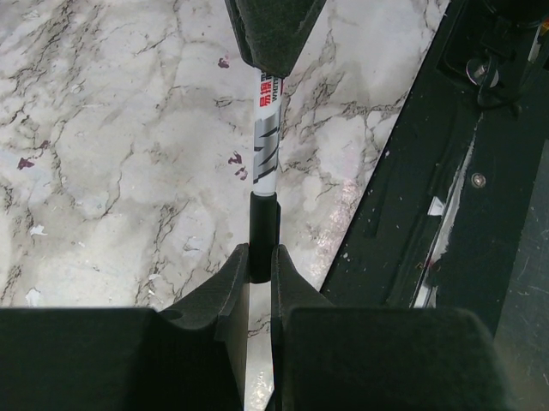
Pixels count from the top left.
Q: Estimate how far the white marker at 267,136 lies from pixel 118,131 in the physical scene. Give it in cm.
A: 15.5 centimeters
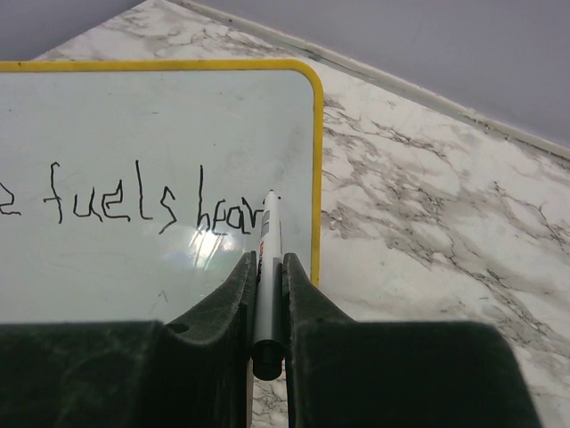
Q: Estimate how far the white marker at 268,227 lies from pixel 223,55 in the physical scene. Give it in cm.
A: 44.7 centimeters
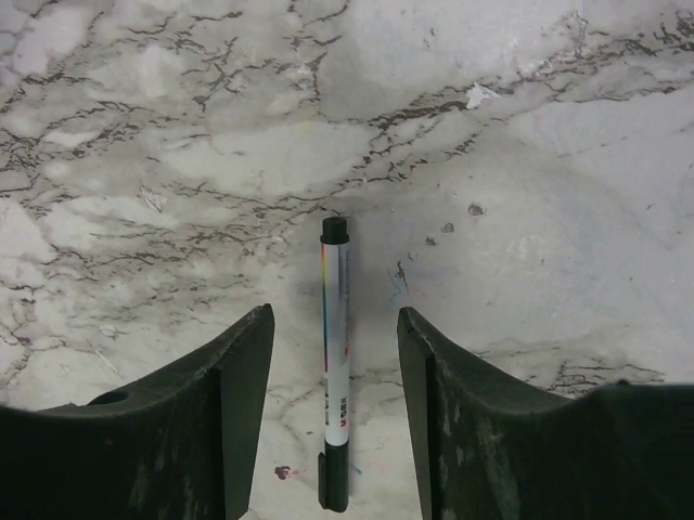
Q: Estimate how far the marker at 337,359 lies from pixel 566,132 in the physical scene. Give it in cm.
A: 11.4 centimeters
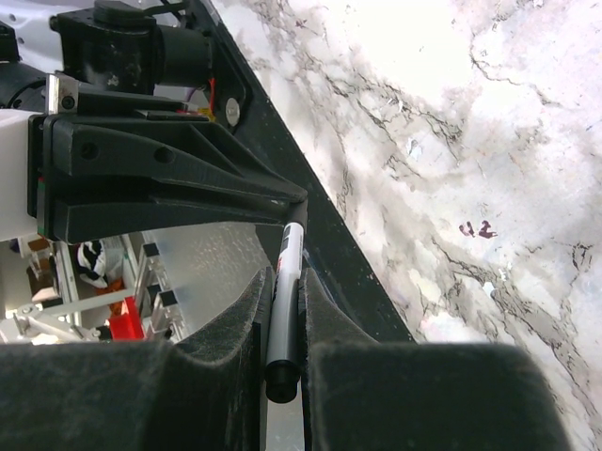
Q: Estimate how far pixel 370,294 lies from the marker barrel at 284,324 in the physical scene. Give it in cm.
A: 19.0 centimeters
